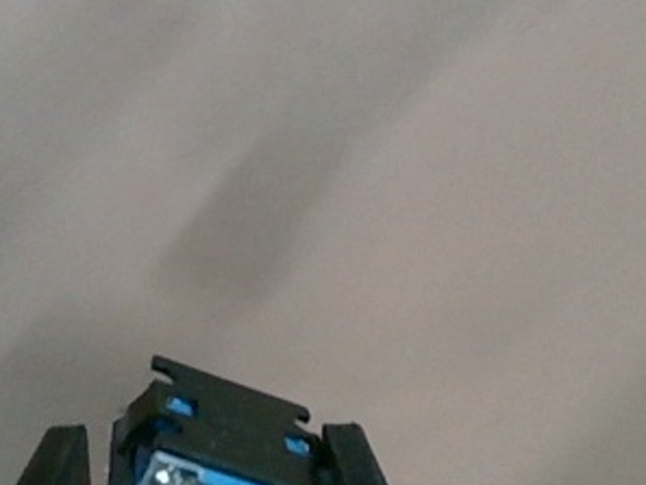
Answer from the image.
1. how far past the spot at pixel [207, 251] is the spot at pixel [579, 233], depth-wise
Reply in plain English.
46 millimetres behind.
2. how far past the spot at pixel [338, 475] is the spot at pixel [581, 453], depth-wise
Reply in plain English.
199 millimetres behind.
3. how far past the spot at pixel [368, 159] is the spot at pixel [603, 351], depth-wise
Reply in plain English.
69 millimetres behind.
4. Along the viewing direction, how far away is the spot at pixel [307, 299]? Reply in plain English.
263 millimetres from the camera.
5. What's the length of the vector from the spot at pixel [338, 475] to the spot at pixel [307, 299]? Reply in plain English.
Roughly 125 millimetres in a straight line.
